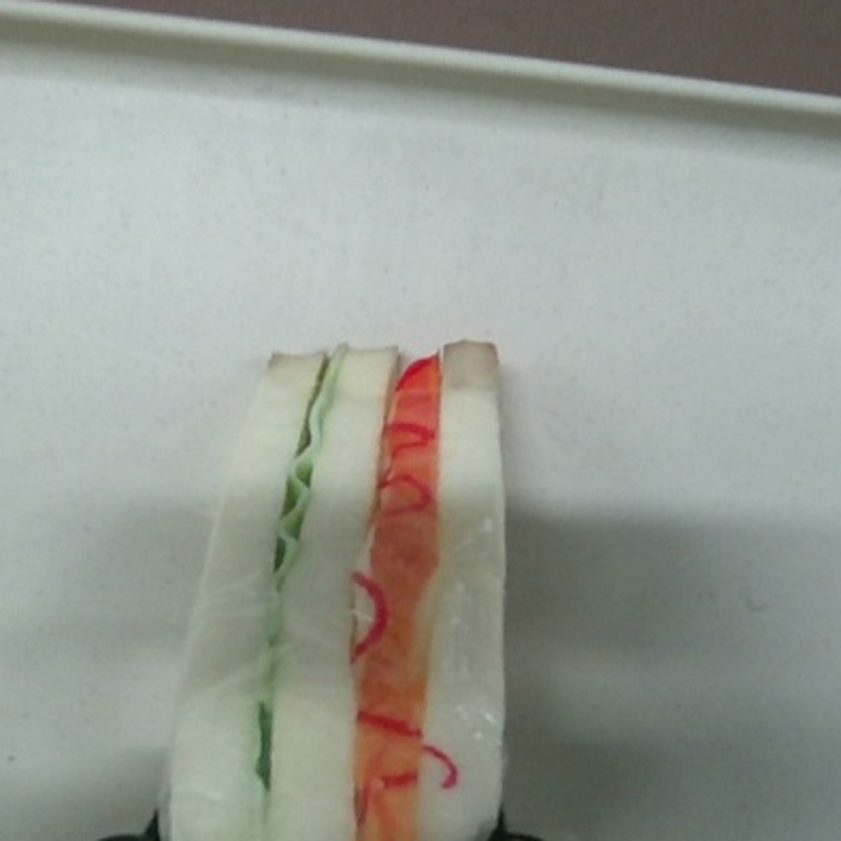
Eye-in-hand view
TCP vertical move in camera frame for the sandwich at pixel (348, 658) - up
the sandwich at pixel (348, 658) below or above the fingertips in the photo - above
